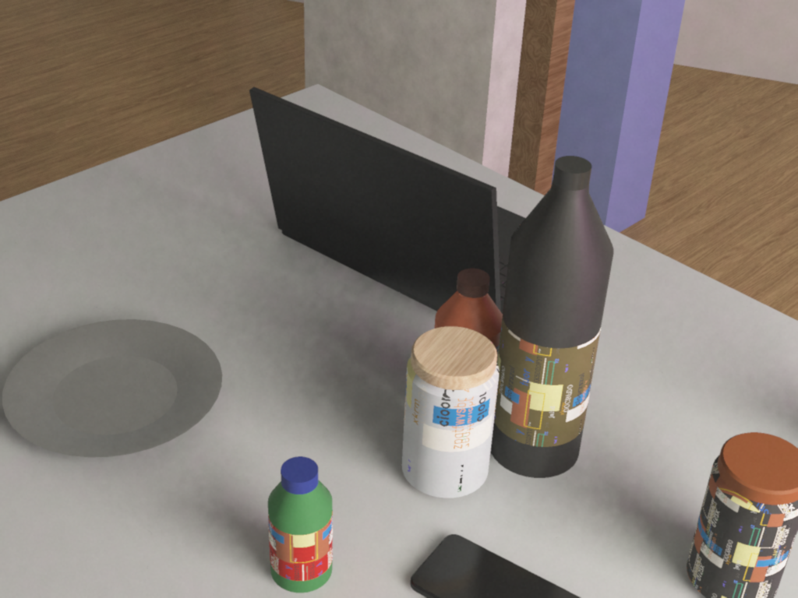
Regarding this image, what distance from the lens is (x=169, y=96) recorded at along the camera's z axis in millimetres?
3547

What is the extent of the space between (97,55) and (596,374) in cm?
296.0

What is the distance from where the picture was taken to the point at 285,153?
51.17 inches

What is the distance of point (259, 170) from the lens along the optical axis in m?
1.54

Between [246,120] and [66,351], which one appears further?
[246,120]

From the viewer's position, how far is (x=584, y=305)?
97.2 centimetres

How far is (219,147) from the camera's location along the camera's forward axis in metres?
1.59

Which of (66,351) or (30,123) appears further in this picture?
(30,123)

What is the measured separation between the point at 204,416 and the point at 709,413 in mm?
506

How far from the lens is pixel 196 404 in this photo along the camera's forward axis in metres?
1.13

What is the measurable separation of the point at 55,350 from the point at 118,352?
2.47 inches

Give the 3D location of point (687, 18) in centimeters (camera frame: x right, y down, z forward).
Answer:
(95.0, -92.4, 378.9)

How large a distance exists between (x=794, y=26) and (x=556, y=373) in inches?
120.41

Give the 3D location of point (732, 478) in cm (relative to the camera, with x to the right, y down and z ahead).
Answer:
(26.0, 14.0, 89.8)

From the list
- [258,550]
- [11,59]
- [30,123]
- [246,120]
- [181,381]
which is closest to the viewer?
[258,550]

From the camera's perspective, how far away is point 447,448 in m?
1.01

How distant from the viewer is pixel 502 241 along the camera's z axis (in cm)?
139.7
